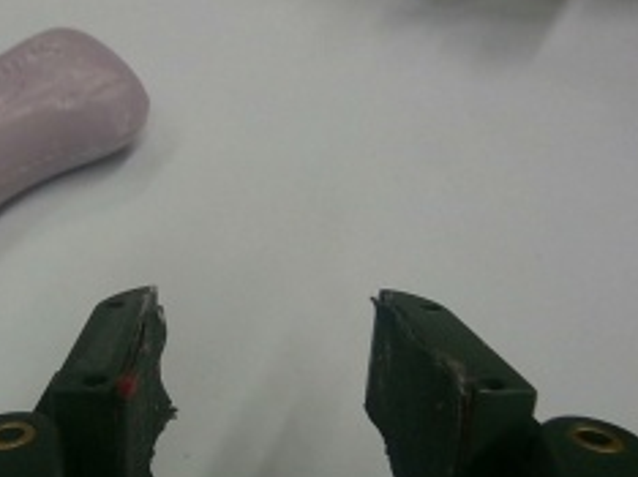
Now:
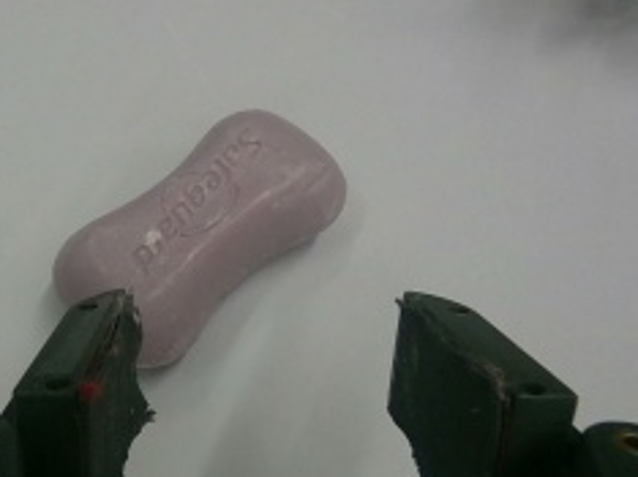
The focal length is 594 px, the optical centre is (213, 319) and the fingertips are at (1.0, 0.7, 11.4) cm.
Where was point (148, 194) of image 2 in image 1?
out of view
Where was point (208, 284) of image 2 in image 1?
out of view
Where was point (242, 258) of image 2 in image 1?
[19, 151]
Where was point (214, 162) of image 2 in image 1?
[9, 61]
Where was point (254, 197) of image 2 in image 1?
[38, 92]
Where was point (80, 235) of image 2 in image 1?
out of view
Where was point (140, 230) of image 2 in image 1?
out of view
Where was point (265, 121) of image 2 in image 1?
[74, 34]
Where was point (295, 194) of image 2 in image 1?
[82, 97]
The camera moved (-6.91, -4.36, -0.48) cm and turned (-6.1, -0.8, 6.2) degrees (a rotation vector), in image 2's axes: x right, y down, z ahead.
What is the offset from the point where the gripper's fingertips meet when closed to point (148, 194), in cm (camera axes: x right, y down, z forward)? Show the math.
In image 1: out of view, so can't triangulate
Estimated depth ≈ 17.7 cm
Right of the camera = (x - centre x) * depth / focal length = (148 - 213) * 17.7 / 594 = -1.9 cm
Down from the camera = (y - centre y) * depth / focal length = (194 - 319) * 17.7 / 594 = -3.7 cm
From the fingertips = (right, down, depth) - fingertips = (-1.9, -3.7, 17.7) - (1.0, 0.7, 11.4) = (-2.9, -4.4, 6.3) cm
Between the fingers? no
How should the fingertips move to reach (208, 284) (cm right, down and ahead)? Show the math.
In image 1: out of view, so can't triangulate
Estimated depth ≈ 16.9 cm
Right of the camera = (x - centre x) * depth / focal length = (208 - 213) * 16.9 / 594 = -0.1 cm
Down from the camera = (y - centre y) * depth / focal length = (284 - 319) * 16.9 / 594 = -1.0 cm
From the fingertips = (right, down, depth) - fingertips = (-0.1, -1.0, 16.9) - (1.0, 0.7, 11.4) = (-1.1, -1.7, 5.5) cm
Between the fingers? no
